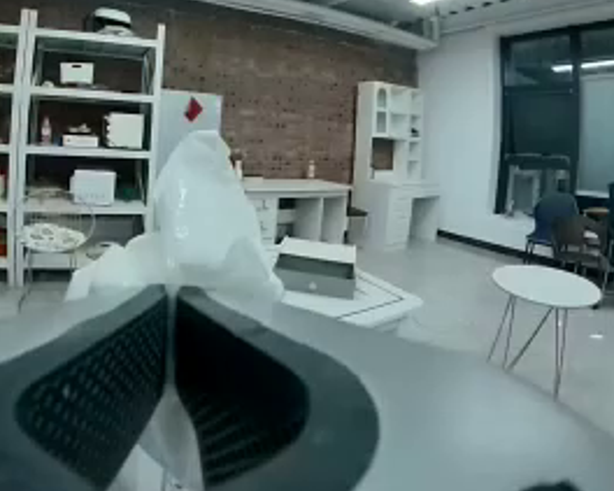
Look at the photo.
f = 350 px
Length of the straight line joining the spot at (405, 103) and the spot at (473, 319), in m? Format: JSON
=> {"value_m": 2.77}
Verify: the spot at (182, 131) has smaller depth from the camera than the spot at (24, 63). Format: JSON
=> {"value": false}
Not the pixel distance, the real one: how far is the spot at (459, 175) from the spot at (491, 254), in m? Format: JSON
=> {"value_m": 1.05}
